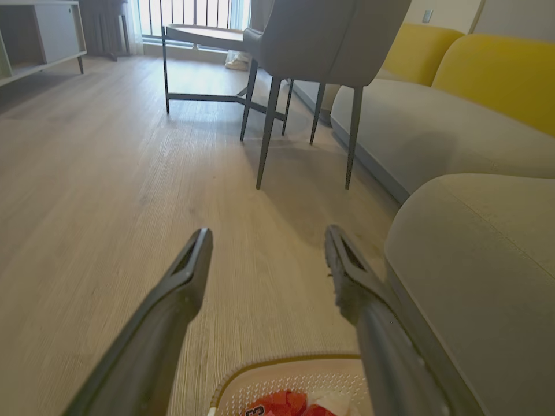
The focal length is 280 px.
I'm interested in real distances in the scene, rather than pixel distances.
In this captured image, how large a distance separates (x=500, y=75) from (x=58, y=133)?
2046mm

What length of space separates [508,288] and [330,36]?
2.549 ft

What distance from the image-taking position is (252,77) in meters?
1.290

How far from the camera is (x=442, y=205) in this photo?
55.0 cm

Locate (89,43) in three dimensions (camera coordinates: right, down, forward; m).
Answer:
(-1.853, -1.630, 2.659)

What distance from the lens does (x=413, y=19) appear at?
2.210 m

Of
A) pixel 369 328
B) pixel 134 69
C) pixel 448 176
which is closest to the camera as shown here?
pixel 369 328

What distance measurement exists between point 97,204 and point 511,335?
1.052 metres

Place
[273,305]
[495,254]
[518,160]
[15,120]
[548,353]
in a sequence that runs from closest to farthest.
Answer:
[548,353], [495,254], [273,305], [518,160], [15,120]

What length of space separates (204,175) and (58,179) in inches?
19.97

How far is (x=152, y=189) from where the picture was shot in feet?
3.294

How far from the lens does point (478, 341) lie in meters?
0.450

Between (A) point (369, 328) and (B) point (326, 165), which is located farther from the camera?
(B) point (326, 165)

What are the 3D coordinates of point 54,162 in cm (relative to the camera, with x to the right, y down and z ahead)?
(-85.9, -17.5, 105.7)

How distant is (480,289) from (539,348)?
0.107 m

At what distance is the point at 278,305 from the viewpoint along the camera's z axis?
2.207 ft

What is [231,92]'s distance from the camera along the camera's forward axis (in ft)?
6.982

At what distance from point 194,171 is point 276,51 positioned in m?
0.548

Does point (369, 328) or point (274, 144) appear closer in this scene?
point (369, 328)

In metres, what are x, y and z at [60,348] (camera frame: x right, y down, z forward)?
(-0.412, 0.269, 0.527)

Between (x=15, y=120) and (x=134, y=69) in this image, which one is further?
(x=134, y=69)

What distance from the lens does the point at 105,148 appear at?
1204 millimetres

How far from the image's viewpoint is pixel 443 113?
3.259 ft
